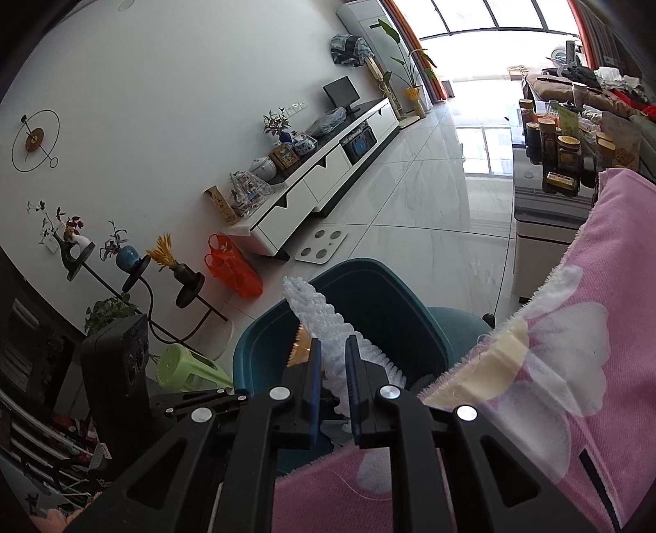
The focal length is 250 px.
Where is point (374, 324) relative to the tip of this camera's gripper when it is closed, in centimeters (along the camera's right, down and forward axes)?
(4.8, 0.8, 14.5)

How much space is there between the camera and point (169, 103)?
3.453 ft

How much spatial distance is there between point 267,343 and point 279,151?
162.9 centimetres

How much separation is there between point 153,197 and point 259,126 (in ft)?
3.016

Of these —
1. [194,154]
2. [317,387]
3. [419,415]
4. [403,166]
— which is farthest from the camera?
[403,166]

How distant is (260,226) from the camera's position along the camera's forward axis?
4.564 feet

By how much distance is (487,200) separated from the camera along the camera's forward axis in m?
1.132

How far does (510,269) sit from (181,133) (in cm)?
194.2

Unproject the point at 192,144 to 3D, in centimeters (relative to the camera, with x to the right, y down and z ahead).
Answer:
(-88.6, -90.0, 126.2)

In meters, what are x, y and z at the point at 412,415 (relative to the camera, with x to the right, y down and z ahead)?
(0.024, 0.038, 0.063)

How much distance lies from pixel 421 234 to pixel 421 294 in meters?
0.380

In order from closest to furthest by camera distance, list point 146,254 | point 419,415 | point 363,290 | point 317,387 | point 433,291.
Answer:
point 419,415 → point 317,387 → point 363,290 → point 433,291 → point 146,254

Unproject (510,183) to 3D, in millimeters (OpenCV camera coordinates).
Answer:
(1067, -602, 1126)

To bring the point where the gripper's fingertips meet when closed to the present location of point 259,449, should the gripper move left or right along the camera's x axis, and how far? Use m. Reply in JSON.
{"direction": "left", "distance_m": 0.019}

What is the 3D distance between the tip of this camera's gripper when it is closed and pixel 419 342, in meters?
0.115

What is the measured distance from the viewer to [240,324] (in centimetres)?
141.1

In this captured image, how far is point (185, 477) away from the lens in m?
0.039

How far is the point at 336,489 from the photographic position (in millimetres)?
93

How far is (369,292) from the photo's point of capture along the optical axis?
26.8cm

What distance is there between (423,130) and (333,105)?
91.7 centimetres

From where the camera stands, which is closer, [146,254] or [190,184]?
[146,254]

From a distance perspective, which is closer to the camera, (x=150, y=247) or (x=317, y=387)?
(x=317, y=387)

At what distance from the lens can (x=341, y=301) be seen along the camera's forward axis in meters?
0.292

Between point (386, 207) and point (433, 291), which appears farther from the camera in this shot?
point (386, 207)

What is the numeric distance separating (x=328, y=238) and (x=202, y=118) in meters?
1.208

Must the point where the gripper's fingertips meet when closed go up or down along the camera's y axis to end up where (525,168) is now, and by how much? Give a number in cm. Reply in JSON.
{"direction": "up", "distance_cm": 45.2}

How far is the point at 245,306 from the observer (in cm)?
150.0
